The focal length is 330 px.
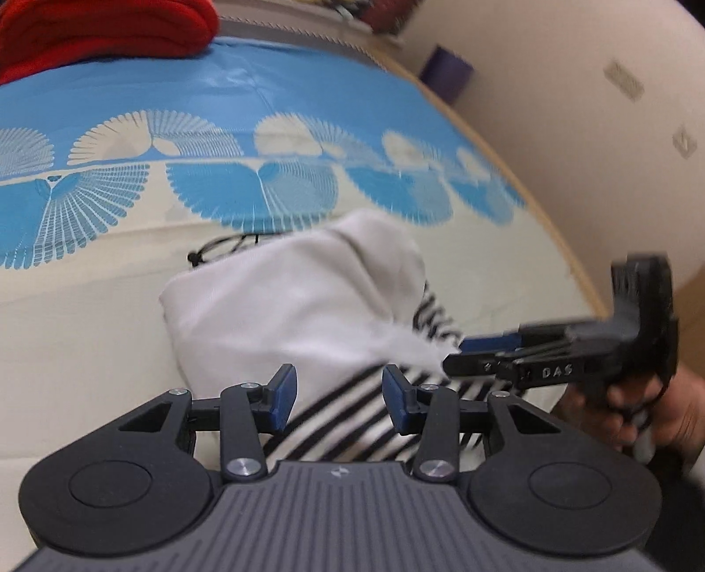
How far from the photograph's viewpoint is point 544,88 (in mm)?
931

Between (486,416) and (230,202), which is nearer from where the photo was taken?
(486,416)

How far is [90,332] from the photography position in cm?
22.5

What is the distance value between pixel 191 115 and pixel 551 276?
84.0cm

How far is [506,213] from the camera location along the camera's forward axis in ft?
2.519

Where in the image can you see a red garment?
(102, 31)

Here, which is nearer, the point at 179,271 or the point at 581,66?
the point at 179,271

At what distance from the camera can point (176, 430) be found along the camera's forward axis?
0.070 m

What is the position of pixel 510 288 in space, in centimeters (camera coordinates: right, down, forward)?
(30.4, -1.1, 56.4)

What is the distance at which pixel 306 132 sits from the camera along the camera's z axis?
557 millimetres

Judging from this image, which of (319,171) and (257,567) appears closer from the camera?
(257,567)

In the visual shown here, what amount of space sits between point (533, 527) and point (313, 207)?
446 mm

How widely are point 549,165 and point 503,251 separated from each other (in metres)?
0.720

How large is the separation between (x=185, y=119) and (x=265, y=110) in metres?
0.169

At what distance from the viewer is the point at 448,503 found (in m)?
0.049

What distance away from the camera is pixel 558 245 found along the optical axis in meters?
0.822

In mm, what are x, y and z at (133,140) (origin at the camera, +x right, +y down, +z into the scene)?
(-318, -228, 366)

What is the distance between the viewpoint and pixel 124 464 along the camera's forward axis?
0.167 ft
